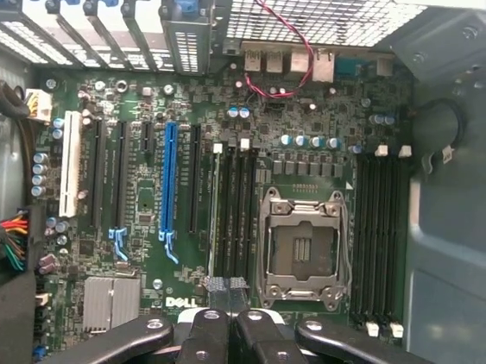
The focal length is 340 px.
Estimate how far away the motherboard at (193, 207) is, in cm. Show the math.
Actual size ≈ 26.2 cm
Edges: (48, 210), (357, 204)
Size in pixels = √((357 − 48)² + (210 − 204)²) = 309 px
Distance = focal length × actual size ÷ size in pixels = 340 × 26.2 ÷ 309 = 28.8 cm
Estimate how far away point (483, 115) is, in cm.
22.2
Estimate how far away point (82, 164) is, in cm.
28.8
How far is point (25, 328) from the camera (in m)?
0.249
